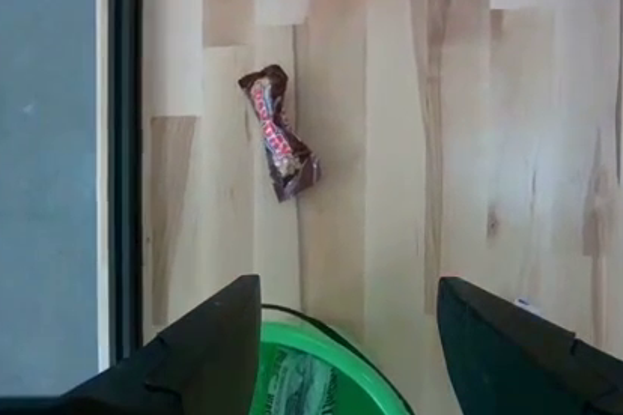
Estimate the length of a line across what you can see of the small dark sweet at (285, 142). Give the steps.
Physical span ≈ 9.2 cm
Edges: (261, 71), (301, 189)
Apparent span = √((301 − 261)² + (189 − 71)²) = 125 px
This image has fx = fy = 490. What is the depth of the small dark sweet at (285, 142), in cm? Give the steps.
Distance from the camera = focal length × physical span ÷ apparent span = 490 × 9.2 ÷ 125 = 36.1 cm
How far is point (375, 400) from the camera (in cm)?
23.8
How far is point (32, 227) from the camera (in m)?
1.38
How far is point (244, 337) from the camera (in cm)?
8.6
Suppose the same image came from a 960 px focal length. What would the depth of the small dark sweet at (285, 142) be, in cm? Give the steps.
Distance from the camera = focal length × physical span ÷ apparent span = 960 × 9.2 ÷ 125 = 70.7 cm
